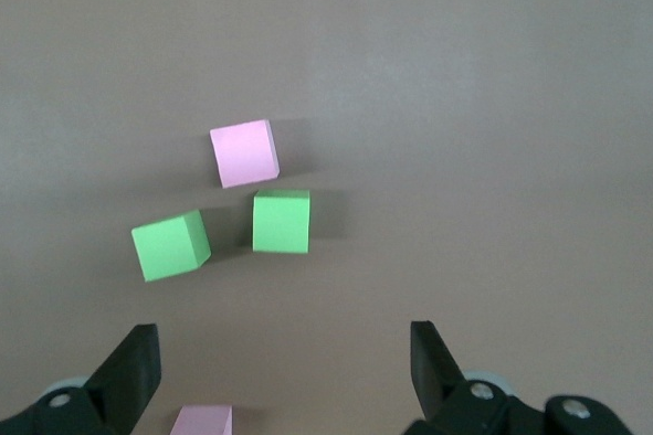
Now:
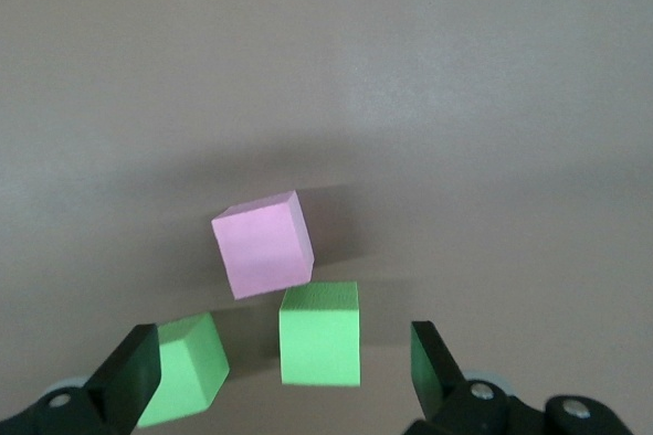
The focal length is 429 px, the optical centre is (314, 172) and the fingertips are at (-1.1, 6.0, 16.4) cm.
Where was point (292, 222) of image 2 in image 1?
[267, 135]
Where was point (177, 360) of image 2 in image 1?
[177, 231]
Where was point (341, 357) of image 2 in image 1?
[295, 234]
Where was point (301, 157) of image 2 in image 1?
[274, 96]
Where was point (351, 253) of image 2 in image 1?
[306, 169]
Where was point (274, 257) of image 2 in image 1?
[253, 159]
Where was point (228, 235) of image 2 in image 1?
[221, 141]
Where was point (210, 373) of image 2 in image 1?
[200, 245]
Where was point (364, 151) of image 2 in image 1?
[320, 95]
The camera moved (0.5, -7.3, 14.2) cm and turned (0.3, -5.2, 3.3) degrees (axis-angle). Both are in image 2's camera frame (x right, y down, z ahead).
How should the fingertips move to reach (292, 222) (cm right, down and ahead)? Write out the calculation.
Same point in image 1: (267, 135)
Lens distortion: small
Without the rotation = (267, 135) rotated by (-0.3, 5.2, -3.3) degrees = (304, 139)
Disparity in y = 139 - 222 = -83 px
Pixels from centre = 139 - 172 = -33 px
Depth = (focal length * move down - pixels from centre * move ahead) / disparity = (429 * (-7.3) - (-33) * 14.2) / (-83) = (-3131.7 - (-468.6)) / (-83) = -2663.1 / (-83) = 32.1 cm
Right of the camera = (x - centre x) * depth / focal length = (292 - 314) * 32.1 / 429 = -1.6 cm
Down from the camera = (y - centre y) * depth / focal length = (222 - 172) * 32.1 / 429 = 3.7 cm
Offset = (right, down, depth) - fingertips = (-1.6, 3.7, 32.1) - (-1.1, 6.0, 16.4) = (-0.5, -2.3, 15.7) cm
Would the fingertips close on that exact spot? no
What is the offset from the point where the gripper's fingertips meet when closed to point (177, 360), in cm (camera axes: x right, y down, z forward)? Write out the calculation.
Same point in image 1: (177, 231)
Lens distortion: small
Without the rotation = (177, 231) rotated by (-0.3, 5.2, -3.3) degrees = (222, 238)
Disparity in y = 238 - 360 = -122 px
Pixels from centre = 238 - 172 = 66 px
Depth = (focal length * move down - pixels from centre * move ahead) / disparity = (429 * (-7.3) - 66 * 14.2) / (-122) = (-3131.7 - 937.2) / (-122) = -4068.9 / (-122) = 33.4 cm
Right of the camera ~ -10.8 cm
Down from the camera ~ 14.8 cm
Offset = (right, down, depth) - fingertips = (-10.8, 14.8, 33.4) - (-1.1, 6.0, 16.4) = (-9.7, 8.8, 17.0) cm
Would the fingertips close on that exact spot? no
